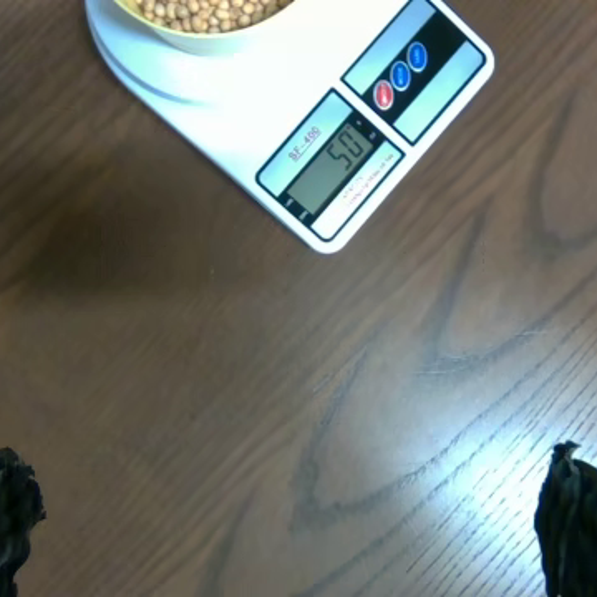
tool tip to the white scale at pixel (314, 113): 0.243 meters
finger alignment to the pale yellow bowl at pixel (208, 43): Left 0.038 meters and up 0.069 meters
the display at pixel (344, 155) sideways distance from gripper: Right 0.030 meters
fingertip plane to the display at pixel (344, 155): 0.233 meters
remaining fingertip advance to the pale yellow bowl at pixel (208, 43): 0.205 meters
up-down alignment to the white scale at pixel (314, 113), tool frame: Up 0.034 meters
